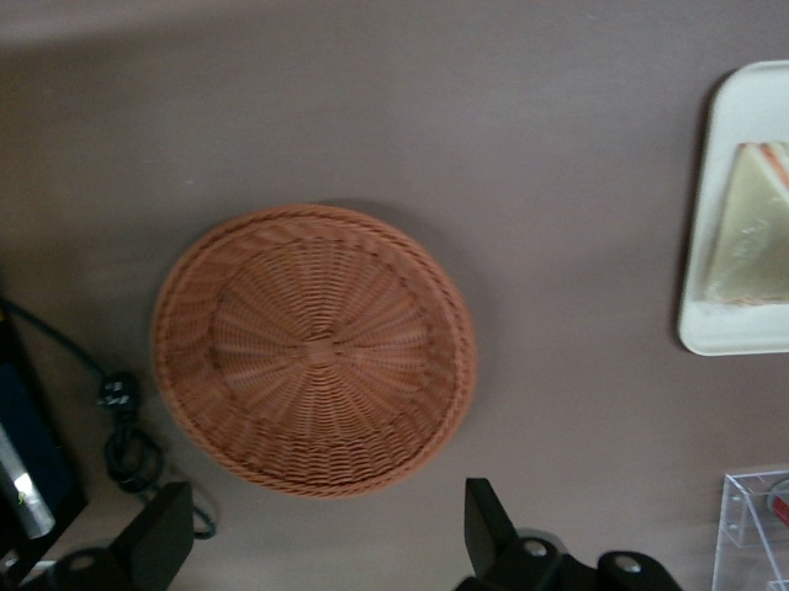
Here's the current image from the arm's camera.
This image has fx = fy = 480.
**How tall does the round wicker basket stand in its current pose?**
Its top is 5.6 centimetres up.

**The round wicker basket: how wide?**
Maybe 28.9 centimetres.

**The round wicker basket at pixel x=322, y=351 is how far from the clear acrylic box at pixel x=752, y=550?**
56.2 centimetres

